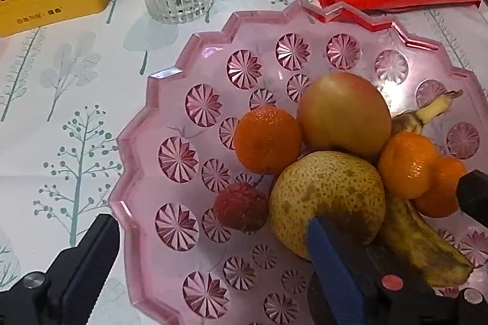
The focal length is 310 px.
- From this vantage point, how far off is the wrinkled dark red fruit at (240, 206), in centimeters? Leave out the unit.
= 17.3
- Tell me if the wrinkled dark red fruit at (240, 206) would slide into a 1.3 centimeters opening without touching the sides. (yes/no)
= No
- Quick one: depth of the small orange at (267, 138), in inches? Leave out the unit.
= 7.5
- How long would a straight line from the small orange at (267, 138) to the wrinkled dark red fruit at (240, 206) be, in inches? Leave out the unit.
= 1.8
